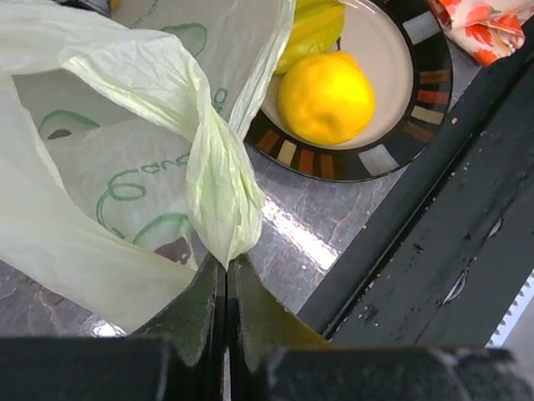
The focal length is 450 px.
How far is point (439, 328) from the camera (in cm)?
39.0
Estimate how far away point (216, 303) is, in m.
0.100
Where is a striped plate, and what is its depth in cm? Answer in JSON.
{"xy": [393, 37], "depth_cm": 42.0}
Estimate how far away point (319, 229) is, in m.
0.393
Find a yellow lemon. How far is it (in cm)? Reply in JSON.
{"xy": [324, 95], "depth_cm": 33.9}
